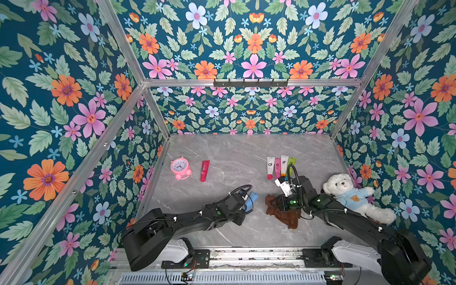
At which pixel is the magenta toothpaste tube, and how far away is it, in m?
(205, 164), 1.055 m
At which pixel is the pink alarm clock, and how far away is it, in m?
(180, 166), 1.026 m
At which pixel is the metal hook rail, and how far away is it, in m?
(229, 83), 0.932 m
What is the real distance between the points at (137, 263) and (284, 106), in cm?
101.1
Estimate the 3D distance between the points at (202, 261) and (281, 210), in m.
0.400
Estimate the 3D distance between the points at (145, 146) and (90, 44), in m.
0.526
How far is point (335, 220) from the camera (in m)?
0.555
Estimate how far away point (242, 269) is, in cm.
72.7
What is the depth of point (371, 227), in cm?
47.4
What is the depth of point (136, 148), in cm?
93.5
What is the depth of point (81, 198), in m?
0.618
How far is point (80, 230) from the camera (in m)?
0.614
